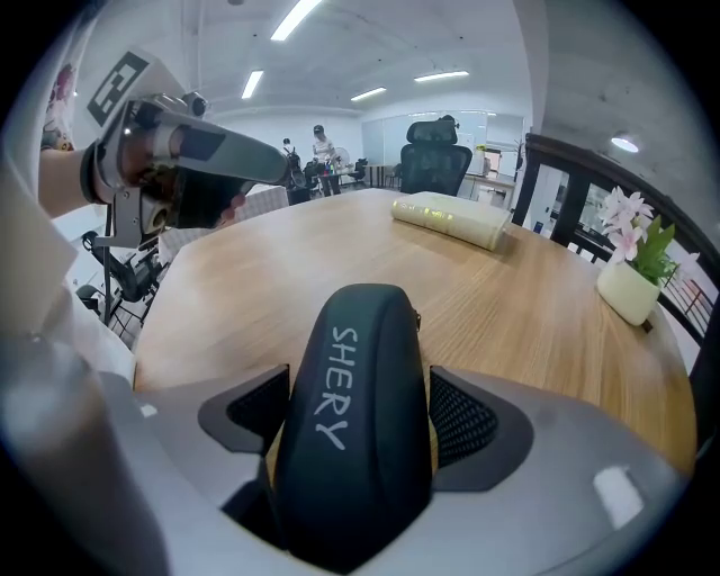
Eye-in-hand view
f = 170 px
Looking at this photo, what's the depth of the case at (354, 416)?
A. 8.4 centimeters B. 5.9 centimeters
B. 5.9 centimeters
Looking at this photo, what's the depth of pixel (313, 206)?
A. 14.3 centimeters B. 7.5 centimeters C. 51.9 centimeters D. 27.2 centimeters
C. 51.9 centimeters
Looking at this photo, what's the depth of pixel (290, 231)?
A. 35.4 centimeters B. 139.1 centimeters C. 70.2 centimeters
A. 35.4 centimeters
